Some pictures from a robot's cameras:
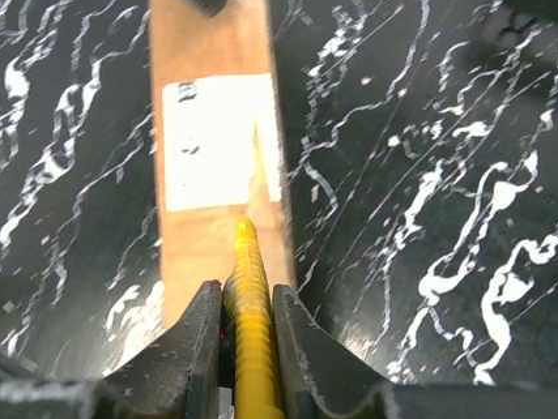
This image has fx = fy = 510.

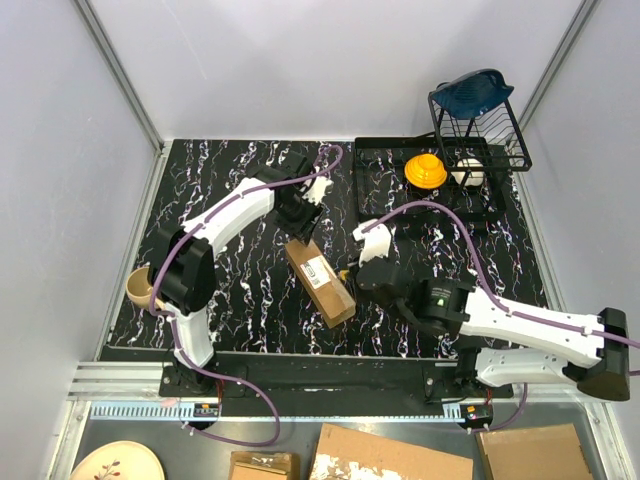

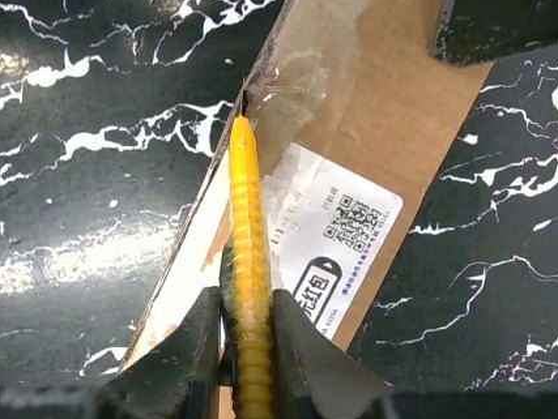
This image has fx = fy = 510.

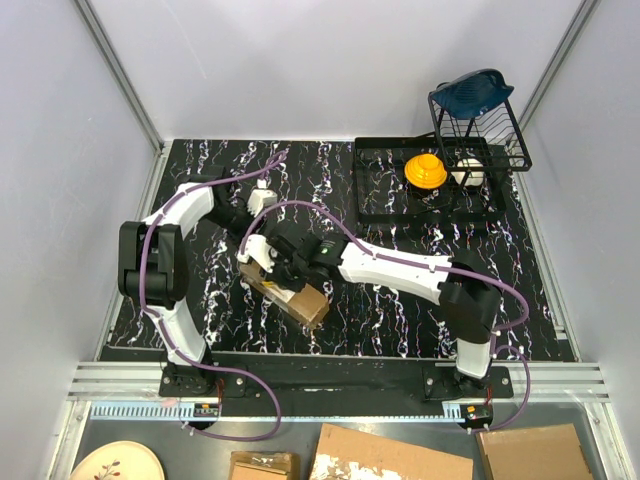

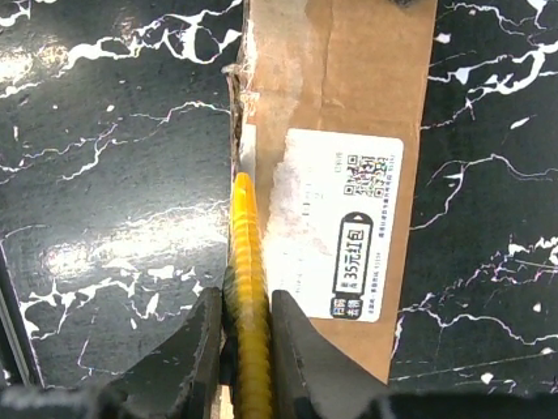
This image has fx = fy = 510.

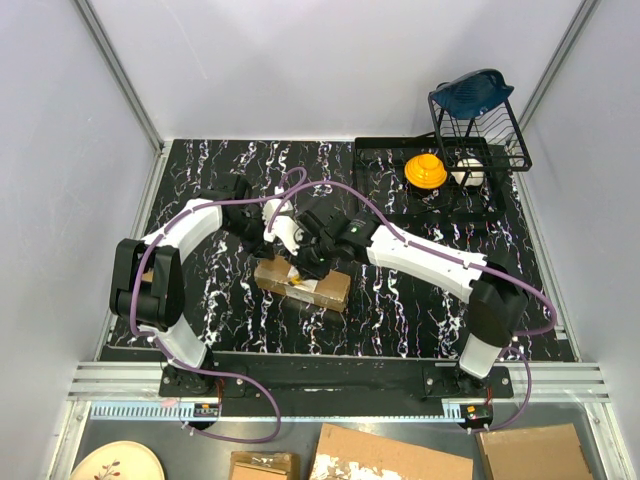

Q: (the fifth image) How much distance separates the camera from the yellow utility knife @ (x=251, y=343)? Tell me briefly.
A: I'd say 11.4 cm.
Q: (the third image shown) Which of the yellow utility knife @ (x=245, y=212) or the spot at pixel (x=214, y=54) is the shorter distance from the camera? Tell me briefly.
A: The yellow utility knife @ (x=245, y=212).
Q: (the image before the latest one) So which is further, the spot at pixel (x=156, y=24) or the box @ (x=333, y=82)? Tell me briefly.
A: It's the spot at pixel (x=156, y=24).
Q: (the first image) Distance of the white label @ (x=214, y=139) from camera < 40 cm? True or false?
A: true
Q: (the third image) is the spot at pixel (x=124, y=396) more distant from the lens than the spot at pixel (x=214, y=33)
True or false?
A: false
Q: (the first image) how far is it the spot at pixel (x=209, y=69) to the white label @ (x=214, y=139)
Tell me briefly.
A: 4.3 cm or so.
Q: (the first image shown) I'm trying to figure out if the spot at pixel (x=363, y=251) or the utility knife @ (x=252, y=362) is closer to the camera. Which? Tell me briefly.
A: That's the utility knife @ (x=252, y=362).
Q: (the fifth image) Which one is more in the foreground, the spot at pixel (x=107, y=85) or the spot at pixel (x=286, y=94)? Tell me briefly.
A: The spot at pixel (x=286, y=94), it seems.
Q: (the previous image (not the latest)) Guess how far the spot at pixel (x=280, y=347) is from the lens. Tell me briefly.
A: That's 9.7 cm.
